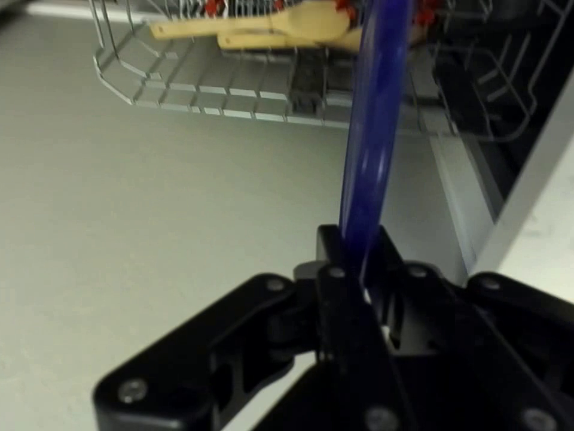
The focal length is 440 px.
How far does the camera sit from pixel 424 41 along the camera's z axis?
587 millimetres

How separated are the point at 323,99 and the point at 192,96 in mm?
184

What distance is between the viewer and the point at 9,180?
2.016ft

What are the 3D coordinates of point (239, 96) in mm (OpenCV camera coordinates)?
(-68, -171, 625)

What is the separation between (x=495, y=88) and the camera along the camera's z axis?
60.7 centimetres

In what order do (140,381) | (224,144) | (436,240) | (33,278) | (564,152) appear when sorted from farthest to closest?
(224,144) > (436,240) > (33,278) > (564,152) > (140,381)

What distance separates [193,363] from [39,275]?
50.3cm

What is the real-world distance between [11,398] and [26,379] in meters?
0.020

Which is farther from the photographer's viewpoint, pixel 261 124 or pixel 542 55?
pixel 261 124

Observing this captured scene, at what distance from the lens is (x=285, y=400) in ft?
0.280

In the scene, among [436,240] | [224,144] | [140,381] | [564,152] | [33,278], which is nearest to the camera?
[140,381]

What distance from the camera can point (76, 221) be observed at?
0.571 m

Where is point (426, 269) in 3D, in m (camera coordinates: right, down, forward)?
(0.041, 0.016, 0.131)

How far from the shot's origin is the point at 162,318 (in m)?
0.484

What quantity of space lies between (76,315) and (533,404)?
1.630ft

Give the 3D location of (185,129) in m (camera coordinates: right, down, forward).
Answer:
(-0.168, -0.143, 0.721)

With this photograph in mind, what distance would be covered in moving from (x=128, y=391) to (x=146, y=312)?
1.417 ft

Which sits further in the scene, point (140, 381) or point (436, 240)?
point (436, 240)

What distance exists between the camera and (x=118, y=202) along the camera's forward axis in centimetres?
59.9

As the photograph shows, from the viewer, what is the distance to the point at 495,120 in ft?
1.872

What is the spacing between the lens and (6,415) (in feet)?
1.334

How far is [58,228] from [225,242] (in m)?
0.217

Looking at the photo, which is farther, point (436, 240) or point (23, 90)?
point (23, 90)
